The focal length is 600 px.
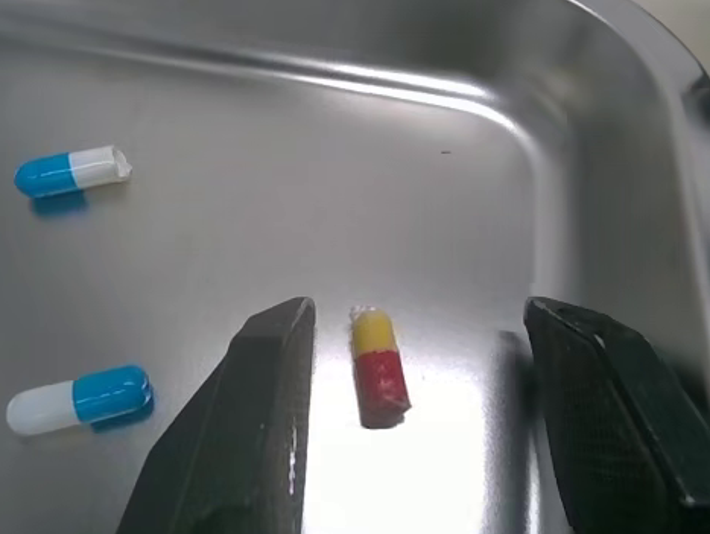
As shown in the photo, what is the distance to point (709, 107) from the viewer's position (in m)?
0.11

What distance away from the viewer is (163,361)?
0.10m

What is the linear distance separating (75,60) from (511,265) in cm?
11.1

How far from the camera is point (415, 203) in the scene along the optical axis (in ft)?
0.40

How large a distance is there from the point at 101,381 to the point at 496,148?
0.300 feet

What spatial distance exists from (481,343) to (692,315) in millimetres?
35

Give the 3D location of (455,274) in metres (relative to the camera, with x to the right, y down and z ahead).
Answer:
(0.019, 0.002, 0.114)

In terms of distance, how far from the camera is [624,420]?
64mm

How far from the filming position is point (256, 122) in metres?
0.13

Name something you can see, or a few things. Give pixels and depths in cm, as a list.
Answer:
- red-yellow capsule (379, 368): 9.9 cm

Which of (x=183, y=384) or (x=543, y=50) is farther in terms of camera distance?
(x=543, y=50)

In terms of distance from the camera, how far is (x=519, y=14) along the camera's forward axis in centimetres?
12.5

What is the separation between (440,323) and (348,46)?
0.226 feet

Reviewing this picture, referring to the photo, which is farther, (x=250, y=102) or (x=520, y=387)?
(x=250, y=102)

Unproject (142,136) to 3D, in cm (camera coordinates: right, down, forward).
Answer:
(-4.6, -2.8, 13.0)

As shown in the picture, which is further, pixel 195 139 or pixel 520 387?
pixel 195 139

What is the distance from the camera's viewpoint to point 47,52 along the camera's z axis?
14.1cm

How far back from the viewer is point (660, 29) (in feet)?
0.39
